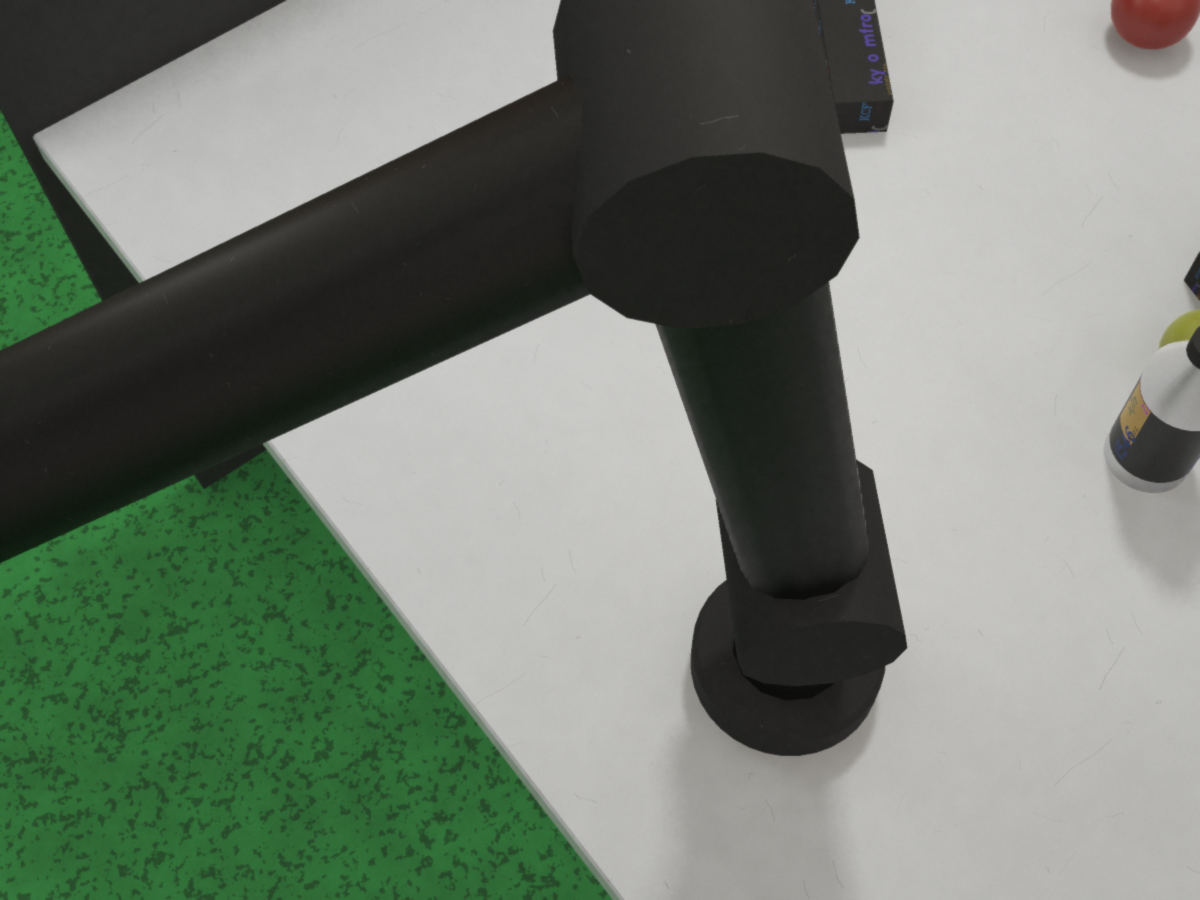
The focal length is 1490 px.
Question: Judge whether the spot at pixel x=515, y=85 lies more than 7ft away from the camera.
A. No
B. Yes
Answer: A

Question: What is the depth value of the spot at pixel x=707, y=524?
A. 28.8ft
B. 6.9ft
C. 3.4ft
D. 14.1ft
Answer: C

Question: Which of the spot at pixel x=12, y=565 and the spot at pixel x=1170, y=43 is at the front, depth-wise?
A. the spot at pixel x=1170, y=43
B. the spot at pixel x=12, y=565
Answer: A

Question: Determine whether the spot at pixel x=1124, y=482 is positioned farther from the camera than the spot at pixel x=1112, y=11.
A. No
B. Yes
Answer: A

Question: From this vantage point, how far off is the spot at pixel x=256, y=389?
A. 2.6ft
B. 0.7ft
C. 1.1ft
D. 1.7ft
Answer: D

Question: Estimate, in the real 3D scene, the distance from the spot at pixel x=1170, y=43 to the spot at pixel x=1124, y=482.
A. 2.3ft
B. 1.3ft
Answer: B

